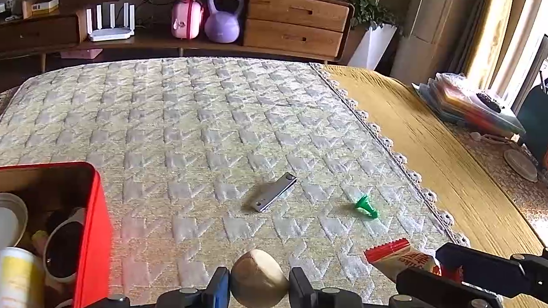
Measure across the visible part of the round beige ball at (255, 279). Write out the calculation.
Actual span: about 2.7 cm
Edges: (236, 260), (278, 303)
Apparent span = sqrt((278 - 236)^2 + (303 - 260)^2) = 60 px
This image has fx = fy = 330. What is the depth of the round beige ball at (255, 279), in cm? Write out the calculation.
Distance from the camera = focal length * actual span / apparent span = 330 * 2.7 / 60 = 14.9 cm
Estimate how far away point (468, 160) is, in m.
0.434
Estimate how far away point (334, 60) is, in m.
1.591
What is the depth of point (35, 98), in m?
0.370
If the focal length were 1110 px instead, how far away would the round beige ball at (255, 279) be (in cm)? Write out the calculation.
Distance from the camera = focal length * actual span / apparent span = 1110 * 2.7 / 60 = 50.0 cm
